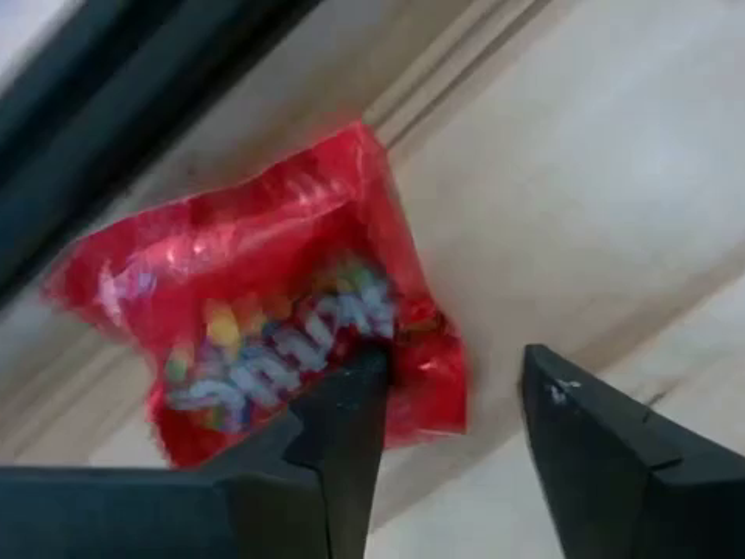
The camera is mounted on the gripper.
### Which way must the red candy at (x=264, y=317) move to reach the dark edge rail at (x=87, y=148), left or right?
left

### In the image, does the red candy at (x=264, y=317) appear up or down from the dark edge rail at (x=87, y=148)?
down

